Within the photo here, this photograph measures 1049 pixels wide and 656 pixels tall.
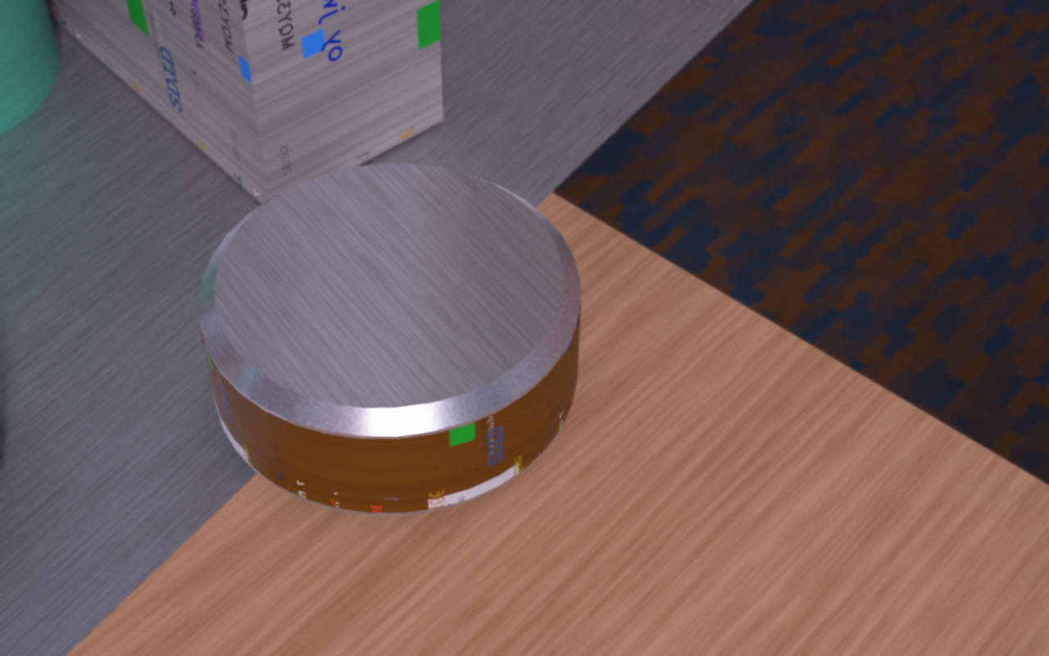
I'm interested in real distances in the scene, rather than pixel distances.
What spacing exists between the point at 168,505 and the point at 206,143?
4.63 inches

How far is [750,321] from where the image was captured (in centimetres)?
39.1

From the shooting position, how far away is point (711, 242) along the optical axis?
1.648 metres

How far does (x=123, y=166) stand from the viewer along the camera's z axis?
1.406ft

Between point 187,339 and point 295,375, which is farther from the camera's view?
point 187,339

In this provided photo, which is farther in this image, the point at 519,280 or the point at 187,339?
the point at 187,339

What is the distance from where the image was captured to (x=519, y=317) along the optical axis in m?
0.342

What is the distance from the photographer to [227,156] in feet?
1.376

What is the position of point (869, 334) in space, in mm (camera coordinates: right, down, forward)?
(339, 6, 1559)

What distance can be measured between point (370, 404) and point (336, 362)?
0.046 feet

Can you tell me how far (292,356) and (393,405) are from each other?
1.02 inches

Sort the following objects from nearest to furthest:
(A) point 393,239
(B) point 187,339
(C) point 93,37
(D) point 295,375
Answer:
(D) point 295,375 → (A) point 393,239 → (B) point 187,339 → (C) point 93,37

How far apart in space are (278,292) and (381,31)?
0.300ft

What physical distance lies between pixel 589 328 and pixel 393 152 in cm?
8.3

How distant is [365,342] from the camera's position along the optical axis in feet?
1.103

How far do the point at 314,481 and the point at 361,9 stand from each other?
12.6 centimetres

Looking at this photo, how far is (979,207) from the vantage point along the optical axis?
1.689 meters

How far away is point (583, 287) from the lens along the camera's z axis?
0.399 m

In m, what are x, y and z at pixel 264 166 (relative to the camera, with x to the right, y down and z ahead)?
(-0.066, -0.041, 0.404)

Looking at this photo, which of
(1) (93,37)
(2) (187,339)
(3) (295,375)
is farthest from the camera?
(1) (93,37)

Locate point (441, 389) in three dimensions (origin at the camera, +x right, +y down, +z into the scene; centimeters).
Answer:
(-1.7, 1.3, 32.7)

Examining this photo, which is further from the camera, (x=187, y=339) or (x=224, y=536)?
(x=187, y=339)

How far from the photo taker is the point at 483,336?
0.338 meters
